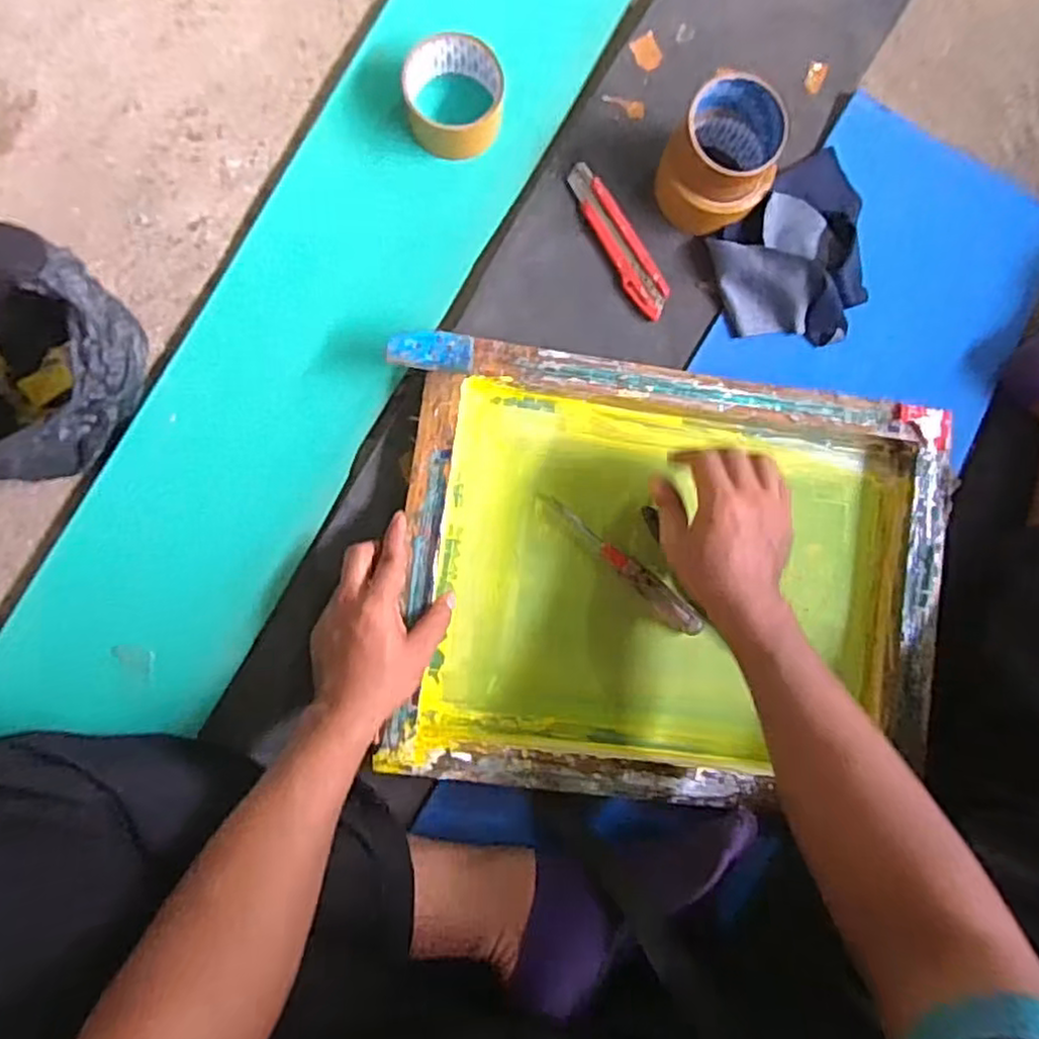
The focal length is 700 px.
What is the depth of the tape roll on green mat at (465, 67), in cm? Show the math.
Edges: (452, 32), (452, 160)
Physical size parallel to the image plane ≈ 11.2 cm
Size in the image = 160 - 32 = 128 px
Distance = focal length * physical size / size in the image = 700 * 11.2 / 128 = 61.2 cm
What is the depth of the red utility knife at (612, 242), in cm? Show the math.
Edges: (572, 168), (661, 315)
Physical size parallel to the image plane ≈ 15.4 cm
Size in the image = sqrt((661 - 572)^2 + (315 - 168)^2) = 172 px
Distance = focal length * physical size / size in the image = 700 * 15.4 / 172 = 62.7 cm
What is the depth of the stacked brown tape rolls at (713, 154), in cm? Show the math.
Edges: (767, 84), (679, 230)
Physical size parallel to the image plane ≈ 14.7 cm
Size in the image = sqrt((767 - 679)^2 + (230 - 84)^2) = 170 px
Distance = focal length * physical size / size in the image = 700 * 14.7 / 170 = 60.5 cm
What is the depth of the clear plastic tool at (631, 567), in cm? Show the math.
Edges: (553, 496), (696, 635)
Physical size parallel to the image plane ≈ 17.4 cm
Size in the image = sqrt((696 - 553)^2 + (635 - 496)^2) = 199 px
Distance = focal length * physical size / size in the image = 700 * 17.4 / 199 = 61.2 cm
